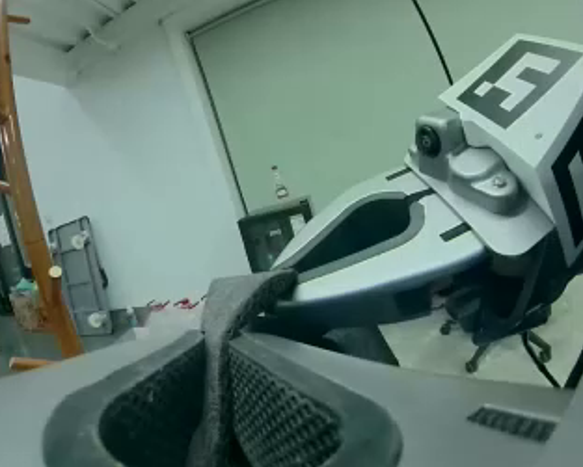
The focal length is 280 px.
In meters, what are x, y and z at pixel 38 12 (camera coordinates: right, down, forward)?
(-1.730, -1.611, 1.097)

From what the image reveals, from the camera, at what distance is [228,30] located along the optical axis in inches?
74.83

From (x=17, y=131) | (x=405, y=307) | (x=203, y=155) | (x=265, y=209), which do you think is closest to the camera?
(x=405, y=307)

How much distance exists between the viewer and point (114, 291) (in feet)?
7.325

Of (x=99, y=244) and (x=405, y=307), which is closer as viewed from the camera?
(x=405, y=307)

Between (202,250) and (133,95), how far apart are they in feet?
4.689

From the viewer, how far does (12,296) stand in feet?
7.612

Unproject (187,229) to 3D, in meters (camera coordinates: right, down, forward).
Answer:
(-0.811, -0.019, 2.105)

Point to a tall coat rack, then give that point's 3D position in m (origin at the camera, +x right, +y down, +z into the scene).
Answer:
(15, 188), at (-0.376, -0.054, 0.265)

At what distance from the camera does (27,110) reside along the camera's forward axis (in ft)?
6.148

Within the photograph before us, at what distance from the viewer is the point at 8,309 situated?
289.0cm

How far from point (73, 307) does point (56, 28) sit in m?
2.609

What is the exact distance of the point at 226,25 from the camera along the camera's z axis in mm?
1888

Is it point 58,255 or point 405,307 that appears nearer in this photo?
point 405,307

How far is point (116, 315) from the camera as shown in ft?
7.244

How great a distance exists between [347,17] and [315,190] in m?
1.383

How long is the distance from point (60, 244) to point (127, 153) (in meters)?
1.192

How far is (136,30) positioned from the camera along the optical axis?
5.566ft
